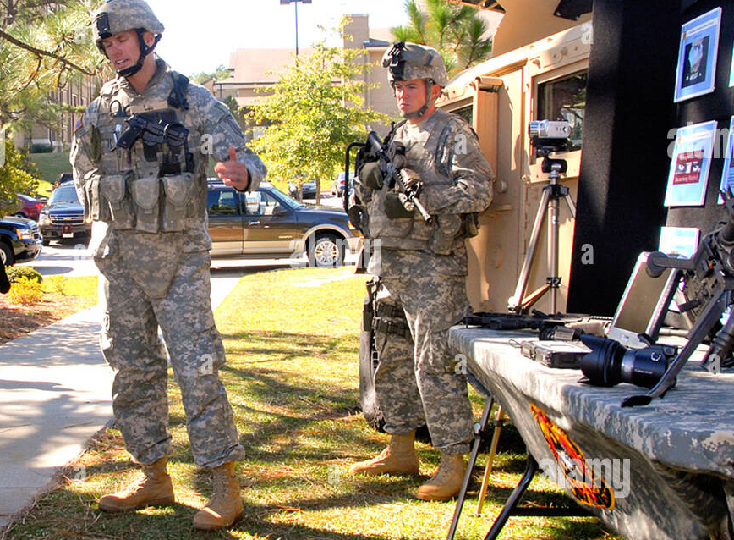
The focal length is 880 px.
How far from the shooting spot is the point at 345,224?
17.1 m

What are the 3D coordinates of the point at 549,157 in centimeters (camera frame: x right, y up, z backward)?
(90, 56, -444)

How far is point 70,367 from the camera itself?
7655 millimetres

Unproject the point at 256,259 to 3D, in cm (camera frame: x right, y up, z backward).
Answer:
(-212, 20, -1691)

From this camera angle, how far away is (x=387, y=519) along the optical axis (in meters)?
3.98

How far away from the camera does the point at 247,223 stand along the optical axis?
16772mm

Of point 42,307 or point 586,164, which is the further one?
point 42,307

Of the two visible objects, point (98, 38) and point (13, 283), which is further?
point (13, 283)

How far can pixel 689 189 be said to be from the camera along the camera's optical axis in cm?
329

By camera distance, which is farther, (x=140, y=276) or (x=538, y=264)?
(x=538, y=264)

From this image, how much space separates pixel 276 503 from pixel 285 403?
2.15m

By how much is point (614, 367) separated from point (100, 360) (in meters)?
6.60

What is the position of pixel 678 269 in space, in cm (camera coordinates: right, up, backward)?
(86, 0, -248)

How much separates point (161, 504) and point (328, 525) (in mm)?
824

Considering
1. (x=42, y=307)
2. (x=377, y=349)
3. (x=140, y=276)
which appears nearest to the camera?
(x=140, y=276)

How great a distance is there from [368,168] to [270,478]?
5.54 feet

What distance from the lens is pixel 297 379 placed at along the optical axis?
281 inches

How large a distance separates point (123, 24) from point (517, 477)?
9.58 ft

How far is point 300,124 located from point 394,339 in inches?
783

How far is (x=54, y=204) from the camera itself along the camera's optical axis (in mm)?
23069

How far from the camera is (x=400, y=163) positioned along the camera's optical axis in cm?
436

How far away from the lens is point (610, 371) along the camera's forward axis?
2242 mm

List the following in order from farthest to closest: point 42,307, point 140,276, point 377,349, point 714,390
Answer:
point 42,307 → point 377,349 → point 140,276 → point 714,390
